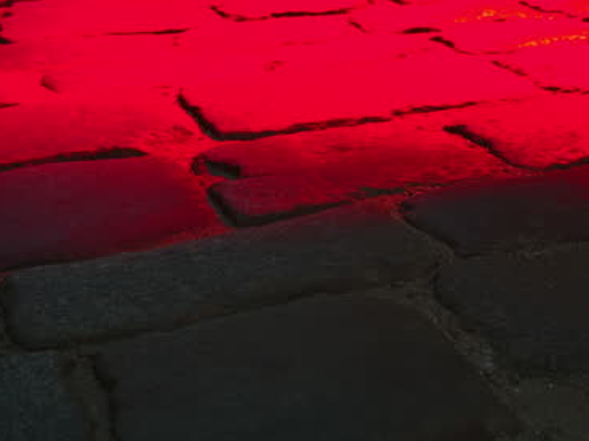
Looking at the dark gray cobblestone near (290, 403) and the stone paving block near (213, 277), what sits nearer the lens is the dark gray cobblestone.
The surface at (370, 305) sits 0.76 m from the camera.
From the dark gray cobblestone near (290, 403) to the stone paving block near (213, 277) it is 0.13 m.
